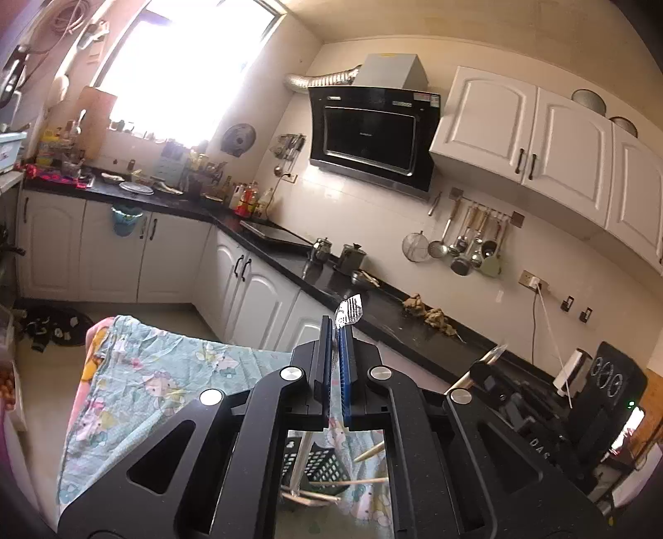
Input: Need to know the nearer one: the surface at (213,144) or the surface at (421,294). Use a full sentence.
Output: In the depth comparison of the surface at (213,144) and the surface at (421,294), the closer one is the surface at (421,294).
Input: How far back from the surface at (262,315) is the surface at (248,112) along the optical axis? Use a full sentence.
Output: Depth-wise, the surface at (248,112) exceeds the surface at (262,315) by 0.62 metres.
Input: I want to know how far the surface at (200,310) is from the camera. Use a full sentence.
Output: The surface at (200,310) is at a depth of 1.53 metres.
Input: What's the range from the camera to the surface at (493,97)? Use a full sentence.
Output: In camera coordinates, the surface at (493,97) has a depth of 0.84 metres.
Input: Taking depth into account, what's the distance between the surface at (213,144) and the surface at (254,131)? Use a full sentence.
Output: The surface at (213,144) and the surface at (254,131) are 0.38 metres apart.
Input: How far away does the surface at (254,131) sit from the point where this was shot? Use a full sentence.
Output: The camera sees the surface at (254,131) at a depth of 1.90 metres.
